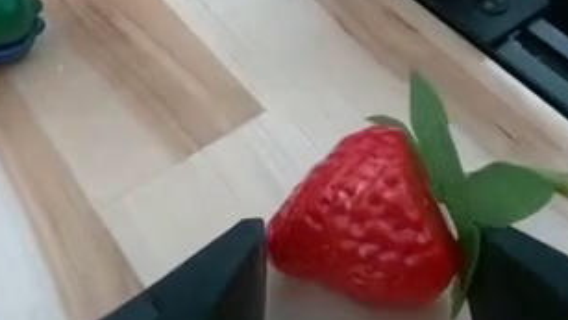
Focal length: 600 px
**Question:** In this photo, does point (272, 258) lie less than 20cm from the point the shot was taken from?
**Answer:** Yes.

**Question:** Please report the distance between the lens and point (28, 37). Roughly is fine.
**Answer:** 15cm.

**Question:** How far away does point (156, 300) sit from the point where this was shot? Roughly is fine.
**Answer:** 7cm.

**Question:** How far is it from point (156, 300) over to point (335, 230)? Roughly is fine.
**Answer:** 4cm.

**Question:** What depth would a depth sensor at the camera report for point (513, 254)? Roughly is fine.
**Answer:** 9cm.

**Question:** please estimate depth for point (2, 261)
Roughly is fine.
**Answer:** 12cm.

